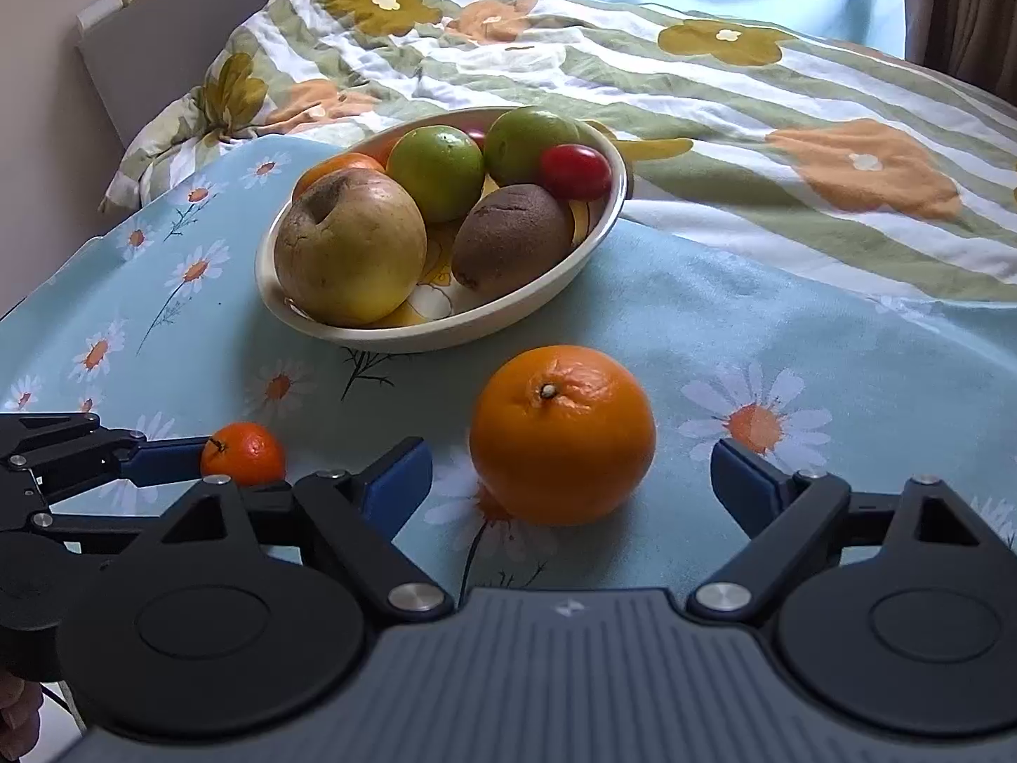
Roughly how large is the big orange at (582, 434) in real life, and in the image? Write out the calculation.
Real size ≈ 5.8 cm
Opposite edges: (469, 438), (655, 432)
Apparent size = √((655 − 469)² + (438 − 432)²) = 186 px
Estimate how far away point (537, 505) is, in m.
0.15
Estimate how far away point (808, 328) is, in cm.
21.9
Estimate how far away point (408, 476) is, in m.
0.11
